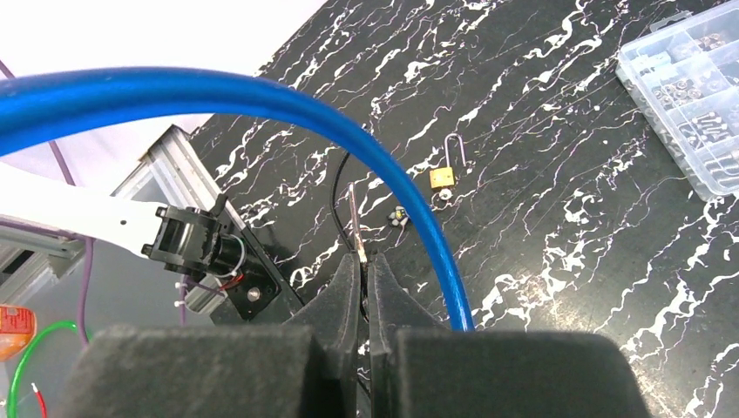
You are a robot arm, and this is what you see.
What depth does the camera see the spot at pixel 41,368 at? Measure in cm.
63.0 cm
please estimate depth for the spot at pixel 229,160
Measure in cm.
64.9 cm
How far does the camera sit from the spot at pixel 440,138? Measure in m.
0.527 m
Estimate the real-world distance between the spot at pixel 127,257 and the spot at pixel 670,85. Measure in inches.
32.2 in
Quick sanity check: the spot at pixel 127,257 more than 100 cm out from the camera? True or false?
false
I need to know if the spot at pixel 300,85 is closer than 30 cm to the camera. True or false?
false
